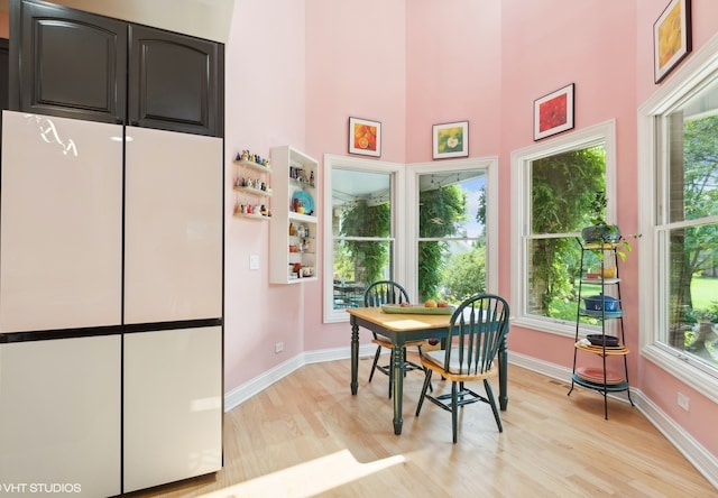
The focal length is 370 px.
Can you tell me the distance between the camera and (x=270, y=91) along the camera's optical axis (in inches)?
138

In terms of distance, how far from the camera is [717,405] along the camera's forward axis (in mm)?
1993

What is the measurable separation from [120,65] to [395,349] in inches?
88.3

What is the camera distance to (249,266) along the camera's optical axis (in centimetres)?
321

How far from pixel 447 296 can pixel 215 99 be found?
3.49 meters

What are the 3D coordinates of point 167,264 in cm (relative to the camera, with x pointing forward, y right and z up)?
(189, -99, -8)

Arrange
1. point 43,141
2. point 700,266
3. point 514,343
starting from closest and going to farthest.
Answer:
1. point 43,141
2. point 700,266
3. point 514,343

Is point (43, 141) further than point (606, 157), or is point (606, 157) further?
point (606, 157)

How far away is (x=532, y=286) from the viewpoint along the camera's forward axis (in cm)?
399

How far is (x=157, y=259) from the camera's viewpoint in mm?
1874

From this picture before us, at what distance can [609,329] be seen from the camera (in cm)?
321

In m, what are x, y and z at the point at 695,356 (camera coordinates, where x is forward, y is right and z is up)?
(2.36, 2.16, -0.69)

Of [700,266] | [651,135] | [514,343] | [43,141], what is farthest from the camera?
[514,343]

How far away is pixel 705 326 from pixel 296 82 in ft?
13.1

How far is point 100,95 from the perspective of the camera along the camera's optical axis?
69.5 inches

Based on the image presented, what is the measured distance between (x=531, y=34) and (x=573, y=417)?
3.74m

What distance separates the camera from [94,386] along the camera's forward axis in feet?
5.77

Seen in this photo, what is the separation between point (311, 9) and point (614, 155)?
3.45 metres

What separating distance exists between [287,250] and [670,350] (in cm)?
308

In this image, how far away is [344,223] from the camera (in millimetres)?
4434

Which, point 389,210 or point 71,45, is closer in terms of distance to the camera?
point 71,45

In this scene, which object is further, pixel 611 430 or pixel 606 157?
pixel 606 157

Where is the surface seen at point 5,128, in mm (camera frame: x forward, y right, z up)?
(1608, -1552, 529)
